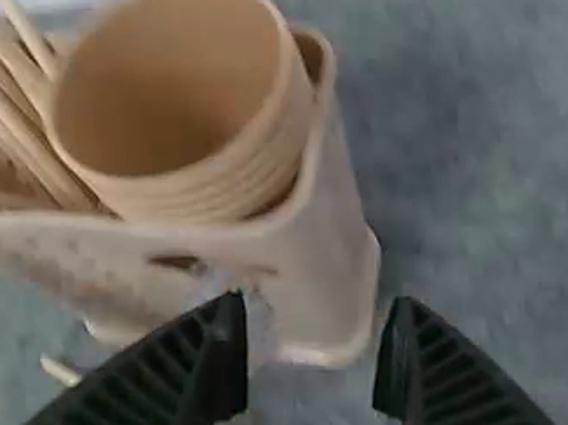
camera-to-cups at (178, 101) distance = 28 centimetres.
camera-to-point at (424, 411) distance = 10 centimetres.
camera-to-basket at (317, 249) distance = 27 centimetres.
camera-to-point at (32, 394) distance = 39 centimetres.
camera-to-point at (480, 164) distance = 39 centimetres.
